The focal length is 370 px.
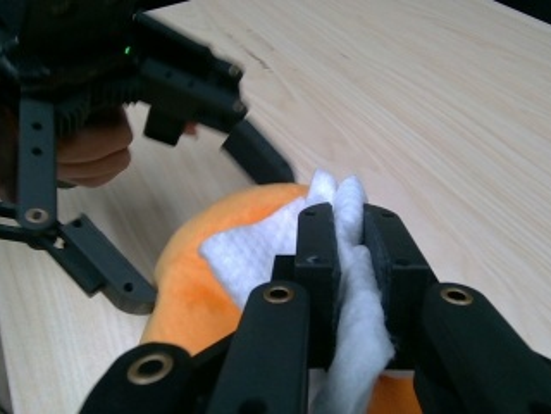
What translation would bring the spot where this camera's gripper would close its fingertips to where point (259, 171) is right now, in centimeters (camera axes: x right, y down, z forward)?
(-2.6, -2.6, 7.6)

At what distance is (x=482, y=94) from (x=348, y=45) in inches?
5.99

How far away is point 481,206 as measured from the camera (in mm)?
254

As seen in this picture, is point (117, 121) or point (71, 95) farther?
point (117, 121)

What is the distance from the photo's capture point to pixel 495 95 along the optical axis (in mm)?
337

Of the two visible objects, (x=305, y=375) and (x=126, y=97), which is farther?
(x=126, y=97)

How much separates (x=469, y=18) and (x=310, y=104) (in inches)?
10.58

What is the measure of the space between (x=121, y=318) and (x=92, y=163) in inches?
3.58

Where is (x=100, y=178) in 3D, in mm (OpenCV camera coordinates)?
(-87, -14, 195)

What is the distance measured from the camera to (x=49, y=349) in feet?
0.691

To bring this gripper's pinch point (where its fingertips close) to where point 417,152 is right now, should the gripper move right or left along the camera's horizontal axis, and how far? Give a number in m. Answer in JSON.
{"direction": "right", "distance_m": 0.096}

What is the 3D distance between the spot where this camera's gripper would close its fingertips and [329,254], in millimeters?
35

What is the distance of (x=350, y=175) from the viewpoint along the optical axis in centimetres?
28.2

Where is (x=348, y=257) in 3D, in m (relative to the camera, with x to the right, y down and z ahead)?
(0.019, 0.013, 0.094)

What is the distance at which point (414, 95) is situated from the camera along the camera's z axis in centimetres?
34.3

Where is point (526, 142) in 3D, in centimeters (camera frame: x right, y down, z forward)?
(20.9, -5.4, 29.4)

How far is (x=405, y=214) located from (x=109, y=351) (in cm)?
19.9

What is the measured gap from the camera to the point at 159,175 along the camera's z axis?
0.294 meters

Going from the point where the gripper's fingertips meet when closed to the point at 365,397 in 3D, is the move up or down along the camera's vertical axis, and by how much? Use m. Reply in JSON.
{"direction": "down", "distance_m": 0.028}

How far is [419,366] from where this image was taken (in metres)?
0.070

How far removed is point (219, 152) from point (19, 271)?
0.154 meters

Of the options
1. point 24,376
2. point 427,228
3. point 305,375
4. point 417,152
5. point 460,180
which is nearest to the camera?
point 305,375

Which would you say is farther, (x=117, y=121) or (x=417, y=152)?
(x=417, y=152)

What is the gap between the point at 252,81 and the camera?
370 millimetres

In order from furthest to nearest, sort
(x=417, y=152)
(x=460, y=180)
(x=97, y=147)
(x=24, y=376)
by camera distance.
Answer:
(x=417, y=152) → (x=460, y=180) → (x=24, y=376) → (x=97, y=147)

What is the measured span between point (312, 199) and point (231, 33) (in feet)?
1.222

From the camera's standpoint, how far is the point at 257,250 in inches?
4.18
